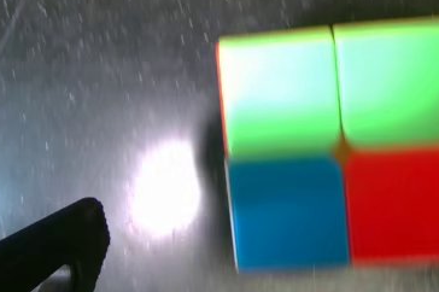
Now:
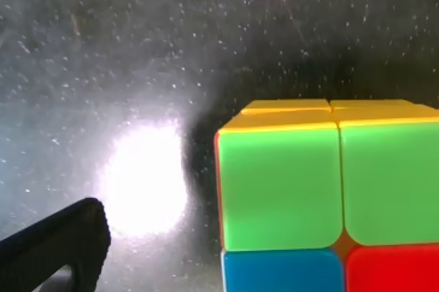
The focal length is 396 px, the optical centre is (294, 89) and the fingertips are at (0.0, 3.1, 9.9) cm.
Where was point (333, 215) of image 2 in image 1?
[330, 116]
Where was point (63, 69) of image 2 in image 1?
[78, 29]
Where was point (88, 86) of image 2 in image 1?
[102, 43]
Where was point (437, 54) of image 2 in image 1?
[435, 0]
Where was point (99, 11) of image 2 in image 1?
out of view
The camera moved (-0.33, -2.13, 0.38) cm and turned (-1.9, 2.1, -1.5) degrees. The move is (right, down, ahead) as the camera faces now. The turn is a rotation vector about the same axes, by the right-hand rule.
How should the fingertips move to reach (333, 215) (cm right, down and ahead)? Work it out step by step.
In image 1: (330, 116)
Lens distortion: small
Without the rotation = (330, 116) rotated by (1.9, -2.1, 1.5) degrees = (315, 104)
Parallax in y = 104 - 215 = -111 px
Pixels from centre = 104 - 89 = 15 px
Depth = (focal length × move down - pixels from centre × move ahead) / parallax = (396 × (-2.13) - 15 × 0.38) / (-111) = (-843.48 - 5.7) / (-111) = -849.18 / (-111) = 7.7 cm
Right of the camera = (x - centre x) × depth / focal length = (333 - 294) × 7.7 / 396 = 0.8 cm
Down from the camera = (y - centre y) × depth / focal length = (215 - 89) × 7.7 / 396 = 2.5 cm
From the fingertips = (right, down, depth) - fingertips = (0.8, 2.5, 7.7) - (0.0, 3.1, 9.9) = (0.8, -0.6, -2.2) cm
Would the fingertips close on that exact spot? maybe
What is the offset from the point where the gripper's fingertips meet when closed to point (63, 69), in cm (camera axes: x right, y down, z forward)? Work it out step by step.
In image 1: (78, 29)
Lens distortion: small
Without the rotation = (78, 29) rotated by (1.9, -2.1, 1.5) degrees = (59, 8)
Parallax in y = 8 - 69 = -61 px
Pixels from centre = 8 - 89 = -81 px
Depth = (focal length × move down - pixels from centre × move ahead) / parallax = (396 × (-2.13) - (-81) × 0.38) / (-61) = (-843.48 - (-30.78)) / (-61) = -812.7 / (-61) = 13.3 cm
Right of the camera = (x - centre x) × depth / focal length = (63 - 294) × 13.3 / 396 = -7.8 cm
Down from the camera = (y - centre y) × depth / focal length = (69 - 89) × 13.3 / 396 = -0.7 cm
From the fingertips = (right, down, depth) - fingertips = (-7.8, -0.7, 13.3) - (0.0, 3.1, 9.9) = (-7.8, -3.8, 3.4) cm
Would the fingertips close on that exact spot? no
